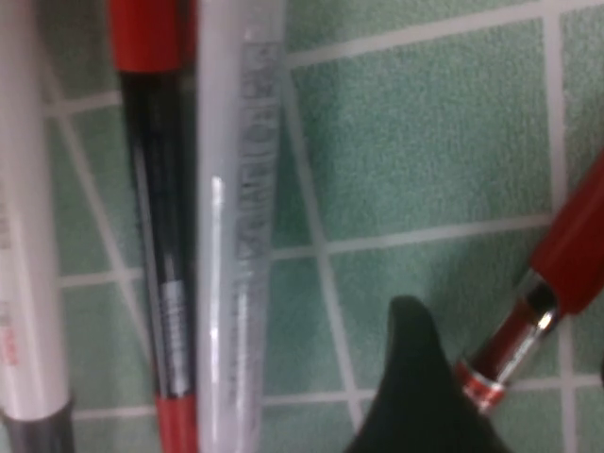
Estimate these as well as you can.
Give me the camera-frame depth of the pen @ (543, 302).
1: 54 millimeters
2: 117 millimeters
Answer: 2
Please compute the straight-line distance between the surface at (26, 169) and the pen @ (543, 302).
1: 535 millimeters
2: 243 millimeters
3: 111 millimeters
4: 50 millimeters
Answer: 3
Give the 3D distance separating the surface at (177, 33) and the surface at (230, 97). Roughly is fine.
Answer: 15 millimeters.
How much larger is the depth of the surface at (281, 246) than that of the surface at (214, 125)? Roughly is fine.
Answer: 23 millimeters.
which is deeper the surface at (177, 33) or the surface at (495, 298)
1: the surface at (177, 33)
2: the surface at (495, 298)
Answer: 2
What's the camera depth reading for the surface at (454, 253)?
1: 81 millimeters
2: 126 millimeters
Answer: 2
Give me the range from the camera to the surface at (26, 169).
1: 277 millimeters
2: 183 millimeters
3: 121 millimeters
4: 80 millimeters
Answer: 3
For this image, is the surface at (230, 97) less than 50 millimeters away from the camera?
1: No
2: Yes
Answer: 1
